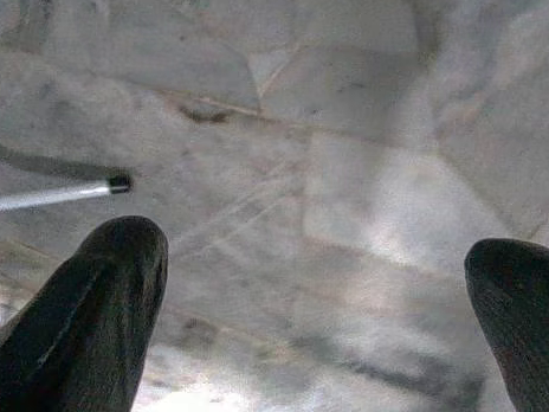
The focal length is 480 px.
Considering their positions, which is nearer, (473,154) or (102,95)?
(473,154)

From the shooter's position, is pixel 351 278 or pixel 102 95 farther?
pixel 102 95

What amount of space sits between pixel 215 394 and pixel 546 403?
0.660 m

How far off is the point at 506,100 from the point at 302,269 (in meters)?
0.346

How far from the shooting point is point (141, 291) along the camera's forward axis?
0.084 meters

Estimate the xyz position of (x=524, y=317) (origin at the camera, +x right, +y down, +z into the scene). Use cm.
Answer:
(4.2, 1.9, 7.8)

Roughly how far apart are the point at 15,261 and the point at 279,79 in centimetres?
50.5

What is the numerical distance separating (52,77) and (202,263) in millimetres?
400

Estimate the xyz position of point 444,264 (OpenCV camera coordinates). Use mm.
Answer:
(221, 76, 616)

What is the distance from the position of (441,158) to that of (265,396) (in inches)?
15.84

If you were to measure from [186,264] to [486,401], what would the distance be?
443 millimetres

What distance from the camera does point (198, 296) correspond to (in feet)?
2.270

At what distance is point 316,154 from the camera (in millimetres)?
666

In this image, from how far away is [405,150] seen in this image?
2.091 feet

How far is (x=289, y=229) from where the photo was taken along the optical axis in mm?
668

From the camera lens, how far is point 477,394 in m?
0.593

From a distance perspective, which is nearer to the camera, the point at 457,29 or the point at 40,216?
the point at 457,29

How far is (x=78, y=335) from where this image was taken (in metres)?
0.062

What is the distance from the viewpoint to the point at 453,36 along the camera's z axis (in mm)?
628

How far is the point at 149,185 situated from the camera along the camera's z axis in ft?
2.365

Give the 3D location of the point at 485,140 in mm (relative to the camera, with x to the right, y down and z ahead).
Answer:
(272, -85, 612)
